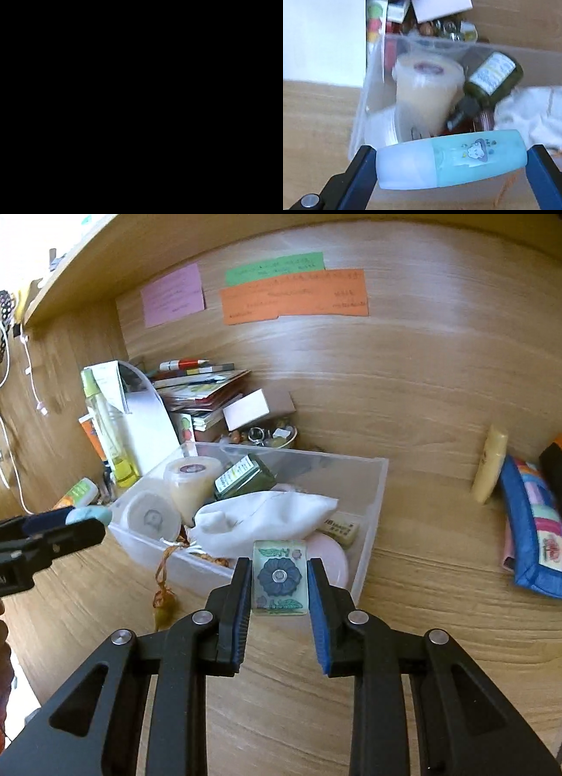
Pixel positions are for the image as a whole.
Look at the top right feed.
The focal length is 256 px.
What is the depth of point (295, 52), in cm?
26.7
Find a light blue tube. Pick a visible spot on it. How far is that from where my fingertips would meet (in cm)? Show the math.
Where the fingertips would meet: at (452, 150), depth ≈ 13.1 cm
Light blue tube: at (451, 160), depth ≈ 11.0 cm
Ahead = object depth - fingertip depth = 11.0 - 13.1 = -2.1 cm
Right of the fingertips ≈ 0.0 cm
Down from the fingertips ≈ -0.1 cm
Distance = √(ahead² + right² + down²) = √((-2.1)² + 0.0² + (-0.1)²) = 2.1 cm
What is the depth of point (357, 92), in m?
0.298
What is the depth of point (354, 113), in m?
0.272
